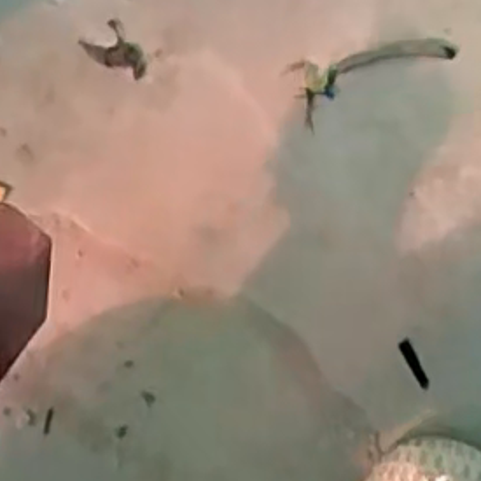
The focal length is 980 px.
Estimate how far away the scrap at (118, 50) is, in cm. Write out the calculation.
Edge pixels: (107, 21), (146, 70)
Real size ≈ 3.3 cm
Apparent size = √((146 − 107)² + (70 − 21)²) = 63 px
Depth = focal length × real size / apparent size = 980 × 3.3 / 63 = 51.3 cm
